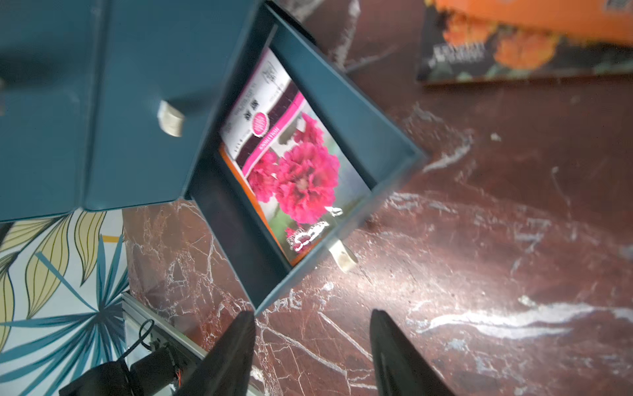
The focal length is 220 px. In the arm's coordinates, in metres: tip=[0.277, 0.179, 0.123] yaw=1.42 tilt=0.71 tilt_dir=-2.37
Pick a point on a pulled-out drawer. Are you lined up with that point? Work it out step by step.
Pulled-out drawer: at (345, 110)
Going straight down, the gripper lands at: (388, 251)
Offset right in the picture ≈ -0.039 m
Offset up in the picture ≈ 0.115 m
Picture right, in the arm's axes = (cos(yaw), sin(yaw)) = (cos(1.42), sin(1.42)) = (0.150, 0.989)
Picture up, in the arm's axes = (-sin(yaw), cos(yaw)) = (-0.989, 0.150)
Move = offset right · picture right + offset up · picture up = -0.039 · (0.150, 0.989) + 0.115 · (-0.989, 0.150) = (-0.120, -0.021) m
New position = tip + move = (0.277, 0.179) + (-0.120, -0.021) = (0.157, 0.158) m
Distance to move = √((-0.120)² + (-0.021)²) = 0.122 m
Lined up (within 0.02 m)? 0.122 ≥ 0.02, so no
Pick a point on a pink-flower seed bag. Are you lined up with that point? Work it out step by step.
Pink-flower seed bag: at (297, 171)
Going straight down, the gripper lands at: (388, 251)
Offset right in the picture ≈ -0.088 m
Offset up in the picture ≈ 0.065 m
Picture right, in the arm's axes = (cos(yaw), sin(yaw)) = (cos(1.42), sin(1.42)) = (0.150, 0.989)
Picture up, in the arm's axes = (-sin(yaw), cos(yaw)) = (-0.989, 0.150)
Move = offset right · picture right + offset up · picture up = -0.088 · (0.150, 0.989) + 0.065 · (-0.989, 0.150) = (-0.077, -0.077) m
New position = tip + move = (0.277, 0.179) + (-0.077, -0.077) = (0.200, 0.102) m
Distance to move = √((-0.077)² + (-0.077)²) = 0.109 m
Lined up (within 0.02 m)? 0.109 ≥ 0.02, so no
